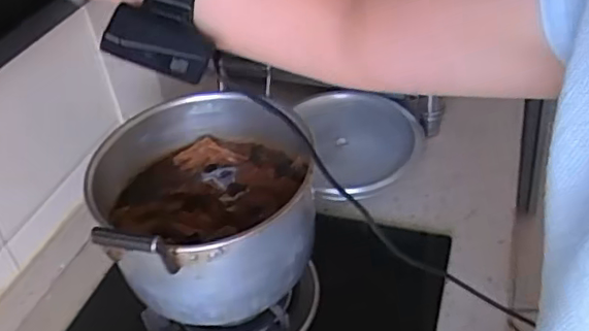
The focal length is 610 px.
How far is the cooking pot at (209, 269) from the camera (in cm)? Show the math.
Edge pixels: (199, 93), (199, 327)
Physical size ~ 24.5 cm
Size in the image = 327 - 93 = 234 px
Depth = focal length * physical size / size in the image = 610 * 24.5 / 234 = 63.9 cm
